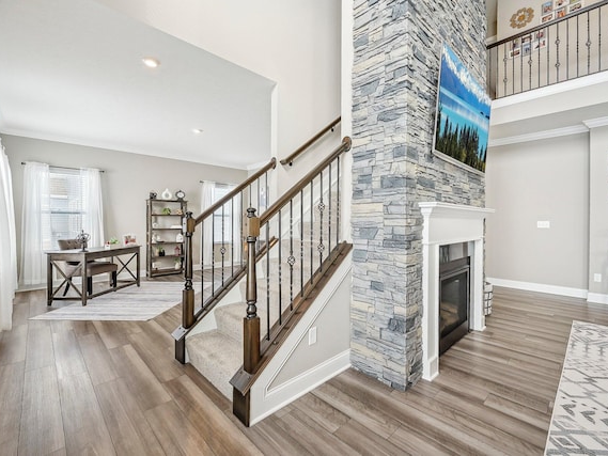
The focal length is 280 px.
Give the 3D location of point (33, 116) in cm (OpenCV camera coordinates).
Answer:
(-421, -174, 456)

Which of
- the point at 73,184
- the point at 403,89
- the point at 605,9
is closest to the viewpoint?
the point at 403,89

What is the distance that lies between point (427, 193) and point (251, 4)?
107 inches

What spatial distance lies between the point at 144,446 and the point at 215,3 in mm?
3568

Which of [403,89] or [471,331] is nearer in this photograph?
[403,89]

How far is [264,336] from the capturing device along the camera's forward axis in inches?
78.2

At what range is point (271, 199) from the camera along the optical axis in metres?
3.70

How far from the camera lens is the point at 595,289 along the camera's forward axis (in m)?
4.15

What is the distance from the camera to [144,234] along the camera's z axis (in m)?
6.59

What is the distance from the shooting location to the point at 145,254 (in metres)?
6.57

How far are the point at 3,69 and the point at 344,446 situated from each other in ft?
15.7

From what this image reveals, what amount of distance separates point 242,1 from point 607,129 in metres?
5.38

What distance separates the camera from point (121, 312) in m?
3.96

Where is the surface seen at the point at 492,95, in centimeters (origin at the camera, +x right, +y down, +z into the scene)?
(355, -249, 512)

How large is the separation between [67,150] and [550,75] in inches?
355

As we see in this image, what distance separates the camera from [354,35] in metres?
2.36

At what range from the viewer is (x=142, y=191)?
6554 mm

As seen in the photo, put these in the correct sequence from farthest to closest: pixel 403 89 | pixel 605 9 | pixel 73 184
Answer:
pixel 73 184, pixel 605 9, pixel 403 89

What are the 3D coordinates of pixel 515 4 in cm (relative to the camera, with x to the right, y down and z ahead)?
(391, -411, 499)

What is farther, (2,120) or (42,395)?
(2,120)

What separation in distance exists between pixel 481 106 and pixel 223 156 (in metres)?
5.72

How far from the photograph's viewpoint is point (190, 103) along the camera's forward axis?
3938 millimetres
